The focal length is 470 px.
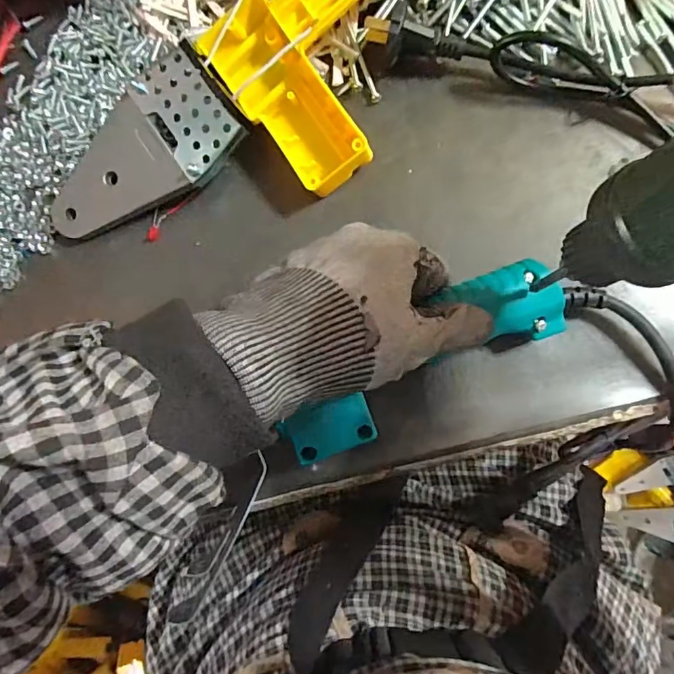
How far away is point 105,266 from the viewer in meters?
0.31

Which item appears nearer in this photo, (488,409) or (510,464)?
(488,409)

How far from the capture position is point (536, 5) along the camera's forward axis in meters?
0.28

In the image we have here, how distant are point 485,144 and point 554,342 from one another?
0.414ft

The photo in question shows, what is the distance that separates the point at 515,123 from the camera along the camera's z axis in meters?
0.28

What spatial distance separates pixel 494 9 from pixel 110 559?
0.35 m

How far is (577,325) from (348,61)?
21.1cm

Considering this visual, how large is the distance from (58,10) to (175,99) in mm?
139

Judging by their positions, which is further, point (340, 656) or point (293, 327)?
point (340, 656)

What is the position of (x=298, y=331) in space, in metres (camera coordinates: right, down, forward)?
(-0.014, -0.002, 0.173)

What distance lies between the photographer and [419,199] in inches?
11.36

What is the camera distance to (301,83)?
288 mm

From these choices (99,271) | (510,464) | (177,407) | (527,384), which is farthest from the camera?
(510,464)

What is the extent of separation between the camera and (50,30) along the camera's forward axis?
0.33m

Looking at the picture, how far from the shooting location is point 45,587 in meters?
0.14

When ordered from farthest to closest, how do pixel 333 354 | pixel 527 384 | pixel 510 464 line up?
1. pixel 510 464
2. pixel 527 384
3. pixel 333 354

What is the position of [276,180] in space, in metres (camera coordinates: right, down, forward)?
(-0.037, -0.097, 0.293)

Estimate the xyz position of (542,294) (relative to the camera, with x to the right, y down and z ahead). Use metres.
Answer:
(0.105, -0.022, 0.241)

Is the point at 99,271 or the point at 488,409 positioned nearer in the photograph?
the point at 488,409

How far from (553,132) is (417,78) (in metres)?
0.09

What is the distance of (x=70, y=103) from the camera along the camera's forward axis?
317mm

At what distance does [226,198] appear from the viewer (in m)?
0.30

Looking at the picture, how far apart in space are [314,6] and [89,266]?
0.21m
